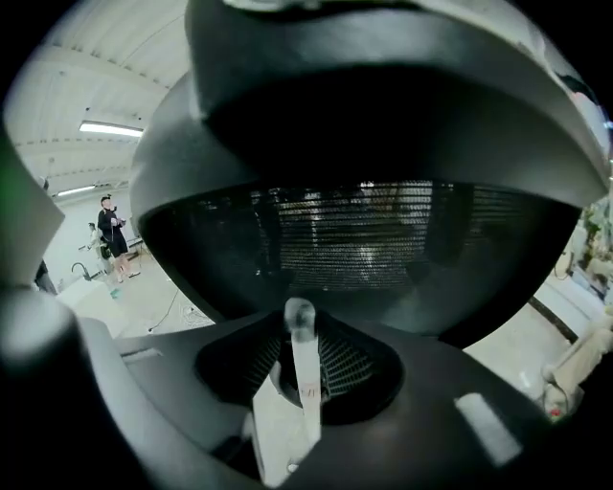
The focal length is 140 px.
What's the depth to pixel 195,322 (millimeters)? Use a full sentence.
Pixel 195,322 is at a depth of 1075 mm.

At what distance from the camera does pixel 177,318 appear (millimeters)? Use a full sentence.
In camera coordinates, pixel 177,318 has a depth of 1101 mm.

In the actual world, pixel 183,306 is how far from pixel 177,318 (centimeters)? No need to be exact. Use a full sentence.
The distance of pixel 183,306 from pixel 177,318 is about 18 cm.

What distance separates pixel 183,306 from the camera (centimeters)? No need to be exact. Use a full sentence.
In camera coordinates, pixel 183,306 has a depth of 127 cm.

